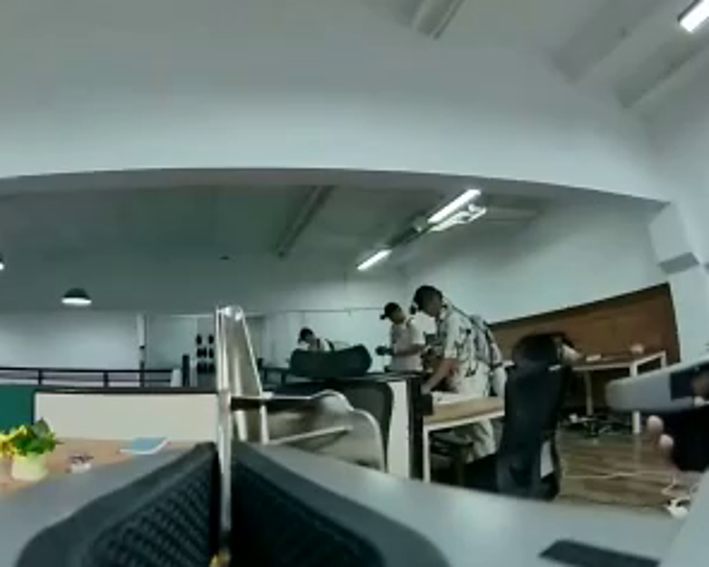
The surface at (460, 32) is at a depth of 2.72 m.
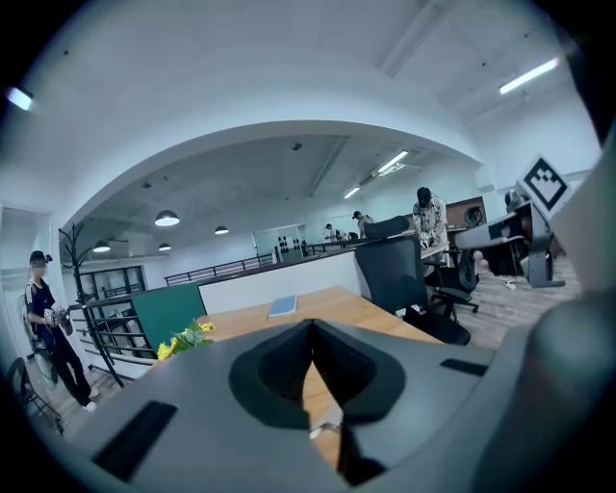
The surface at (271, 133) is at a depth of 1.07 m.
